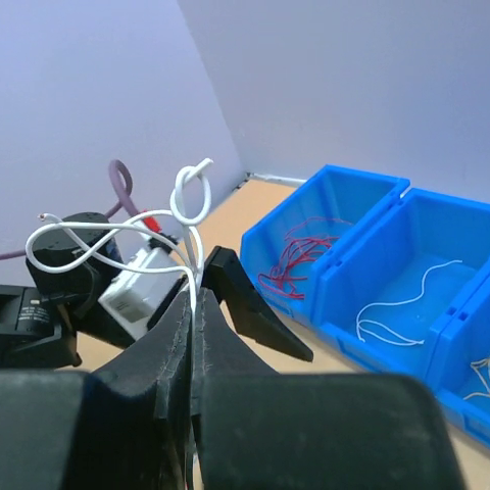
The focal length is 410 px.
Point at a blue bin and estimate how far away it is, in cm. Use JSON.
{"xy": [430, 229], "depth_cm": 57.2}
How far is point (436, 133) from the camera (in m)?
0.617
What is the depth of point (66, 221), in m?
0.337
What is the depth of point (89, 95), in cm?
73.9
